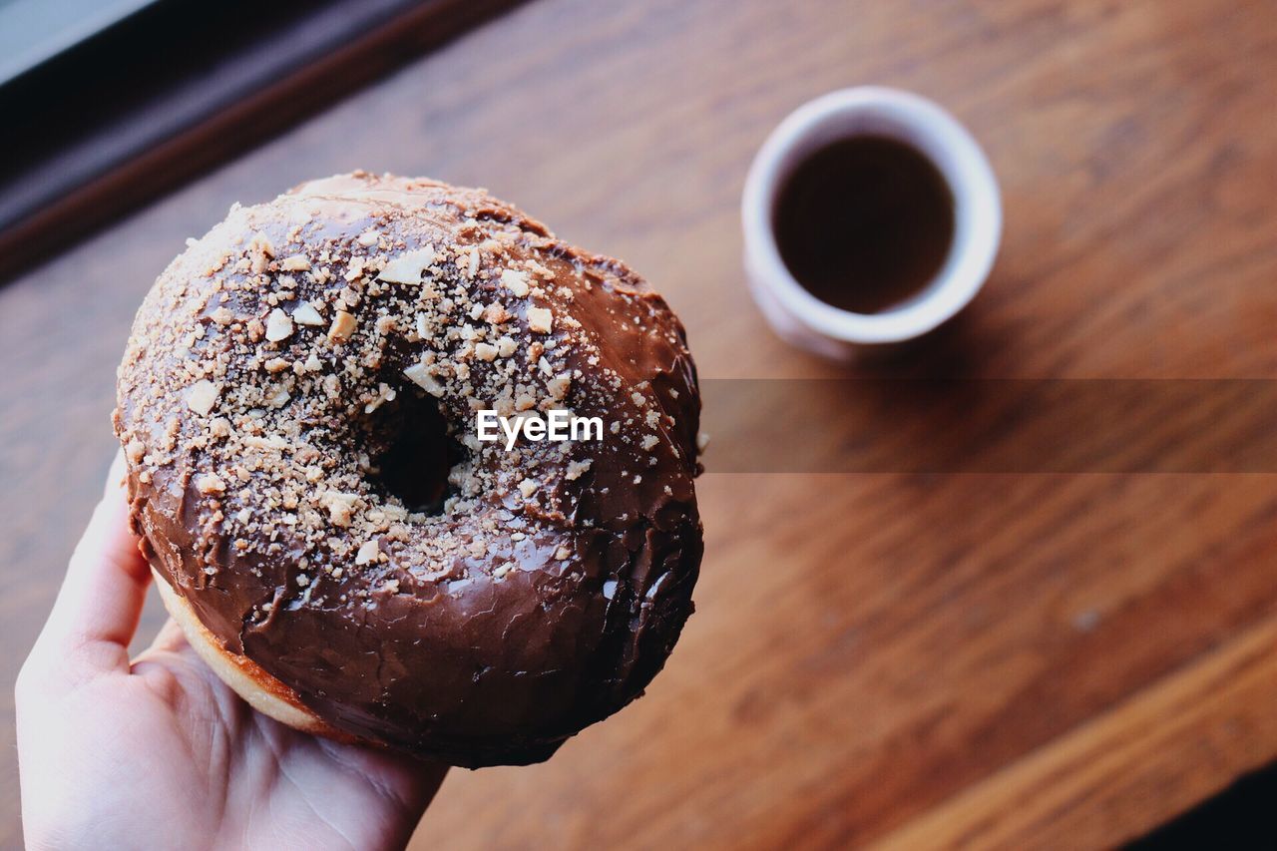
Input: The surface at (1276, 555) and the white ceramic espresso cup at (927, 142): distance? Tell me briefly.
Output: That's roughly 14.2 cm.
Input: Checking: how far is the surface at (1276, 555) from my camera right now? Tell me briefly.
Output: The depth is 38.5 cm.
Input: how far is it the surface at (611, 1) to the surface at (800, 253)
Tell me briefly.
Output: The distance is about 8.4 cm.
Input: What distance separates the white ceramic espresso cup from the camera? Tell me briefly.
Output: 34.8 cm from the camera.
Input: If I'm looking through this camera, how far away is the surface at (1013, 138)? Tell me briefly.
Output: I'd say 38.5 cm.
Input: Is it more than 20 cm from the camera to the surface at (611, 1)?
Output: Yes
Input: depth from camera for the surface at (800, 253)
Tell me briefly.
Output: That's 36.2 cm.
